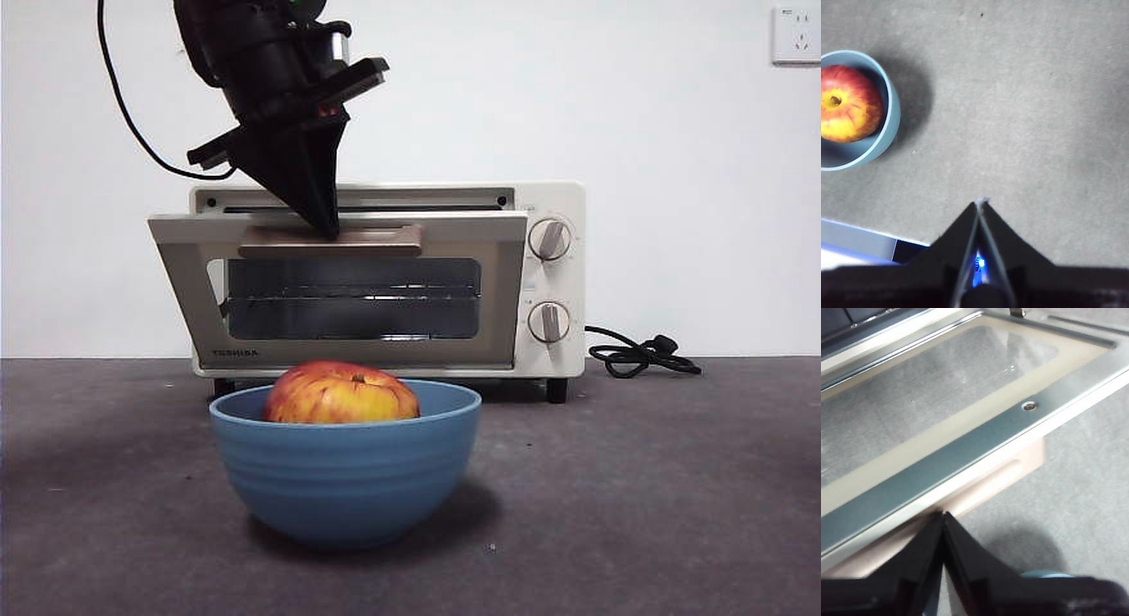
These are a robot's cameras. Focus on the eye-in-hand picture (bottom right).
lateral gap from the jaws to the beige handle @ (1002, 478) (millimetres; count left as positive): -28
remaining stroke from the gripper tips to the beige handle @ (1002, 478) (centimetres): 2.5
